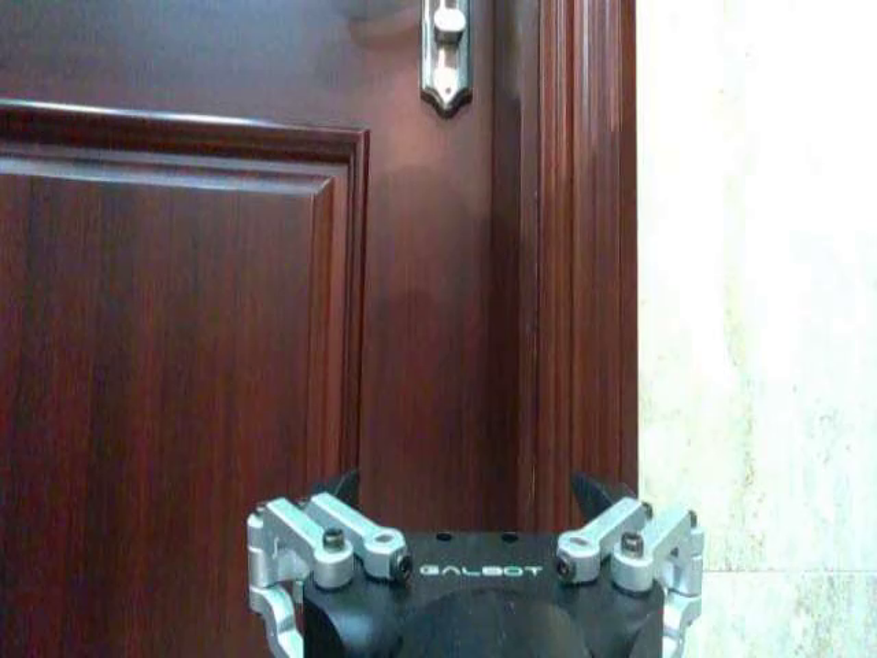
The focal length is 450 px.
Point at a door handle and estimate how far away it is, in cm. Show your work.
Location: (446, 33)
Endpoints: (422, 58), (470, 58)
Size in pixels = 470 − 422 = 48 px
Actual size ≈ 4.3 cm
Distance = focal length × actual size ÷ size in pixels = 450 × 4.3 ÷ 48 = 40.3 cm
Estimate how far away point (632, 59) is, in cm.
30.4
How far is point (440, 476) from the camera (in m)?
0.392
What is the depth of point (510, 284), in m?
0.339
